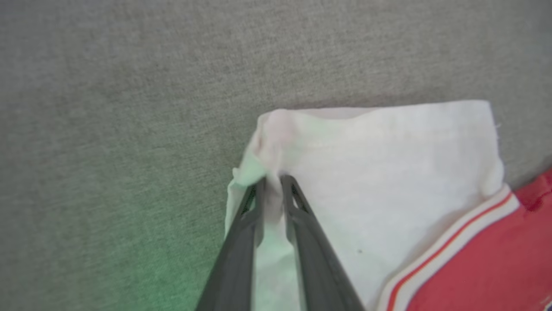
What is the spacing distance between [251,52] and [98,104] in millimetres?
82

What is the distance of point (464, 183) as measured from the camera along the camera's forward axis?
0.418ft

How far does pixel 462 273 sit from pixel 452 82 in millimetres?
122

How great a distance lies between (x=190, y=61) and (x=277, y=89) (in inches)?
1.85

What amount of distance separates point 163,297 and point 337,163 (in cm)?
11.8

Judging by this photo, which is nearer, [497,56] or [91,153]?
[91,153]

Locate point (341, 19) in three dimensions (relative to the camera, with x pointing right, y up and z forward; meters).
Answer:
(0.039, 0.073, 0.123)

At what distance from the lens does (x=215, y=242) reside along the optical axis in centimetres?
11.4

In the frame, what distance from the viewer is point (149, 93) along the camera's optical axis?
108mm

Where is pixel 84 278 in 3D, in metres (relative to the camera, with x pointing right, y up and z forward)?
(-0.099, -0.070, 0.106)

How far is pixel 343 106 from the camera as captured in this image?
0.123 metres

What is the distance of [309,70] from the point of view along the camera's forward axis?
0.120 metres

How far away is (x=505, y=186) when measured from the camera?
0.131 metres

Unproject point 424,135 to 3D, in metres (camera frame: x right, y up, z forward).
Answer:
(0.087, 0.006, 0.123)

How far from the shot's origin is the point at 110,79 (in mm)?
106

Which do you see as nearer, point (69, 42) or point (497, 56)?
point (69, 42)

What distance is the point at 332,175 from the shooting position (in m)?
0.114

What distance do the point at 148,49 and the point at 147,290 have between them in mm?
126

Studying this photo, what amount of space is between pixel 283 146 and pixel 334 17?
8.1 cm

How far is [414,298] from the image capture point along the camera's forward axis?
121 mm
